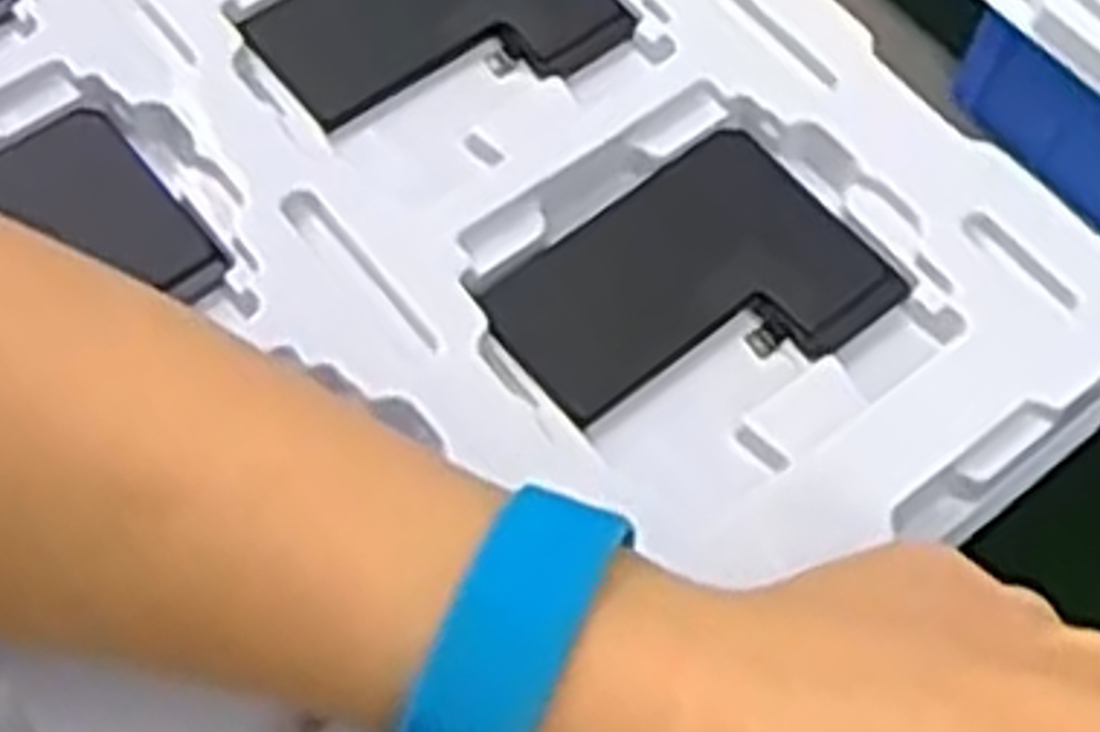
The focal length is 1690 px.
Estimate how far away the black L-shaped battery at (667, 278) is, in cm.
37.3
